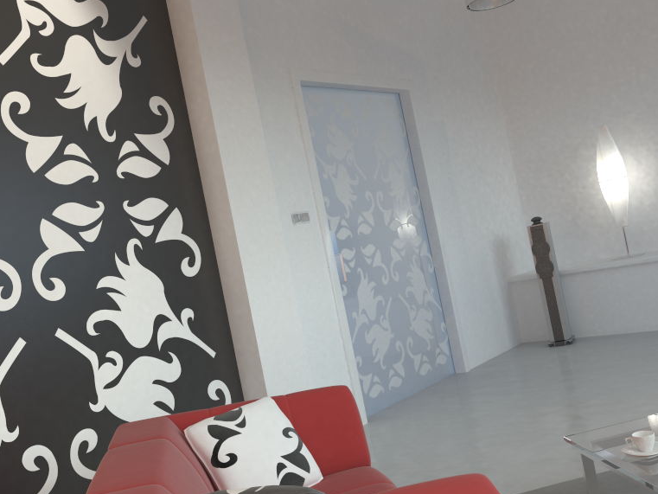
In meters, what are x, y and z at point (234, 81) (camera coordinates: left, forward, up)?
(0.57, 4.67, 1.00)

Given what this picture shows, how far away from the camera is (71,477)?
3.70 m

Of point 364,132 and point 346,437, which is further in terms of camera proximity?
point 364,132

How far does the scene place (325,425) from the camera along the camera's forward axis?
3.04 m

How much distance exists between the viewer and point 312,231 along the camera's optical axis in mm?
5314

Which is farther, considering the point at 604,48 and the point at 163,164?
the point at 604,48

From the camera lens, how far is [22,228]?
12.2 ft

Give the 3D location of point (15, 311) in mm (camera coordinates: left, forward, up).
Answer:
(1448, 3616, -296)

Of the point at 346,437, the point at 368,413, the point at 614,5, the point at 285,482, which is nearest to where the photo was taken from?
the point at 285,482

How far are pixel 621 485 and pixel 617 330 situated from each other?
3889 mm

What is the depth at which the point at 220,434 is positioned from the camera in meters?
2.78

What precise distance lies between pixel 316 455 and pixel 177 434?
1.81 feet

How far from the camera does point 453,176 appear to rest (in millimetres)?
6934

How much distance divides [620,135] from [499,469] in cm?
447

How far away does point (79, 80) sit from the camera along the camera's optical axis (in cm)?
407

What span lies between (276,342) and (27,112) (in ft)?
6.12

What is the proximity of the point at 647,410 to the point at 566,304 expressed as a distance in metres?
2.90

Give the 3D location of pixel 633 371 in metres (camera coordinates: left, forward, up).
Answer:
(-2.12, 5.29, -0.87)

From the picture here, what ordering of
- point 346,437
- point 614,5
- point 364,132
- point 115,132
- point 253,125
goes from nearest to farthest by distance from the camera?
point 346,437 → point 115,132 → point 253,125 → point 364,132 → point 614,5

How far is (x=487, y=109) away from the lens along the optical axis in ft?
25.2

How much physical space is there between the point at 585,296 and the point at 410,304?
187cm

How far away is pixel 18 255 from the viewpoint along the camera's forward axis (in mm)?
3667

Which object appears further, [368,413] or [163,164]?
[368,413]
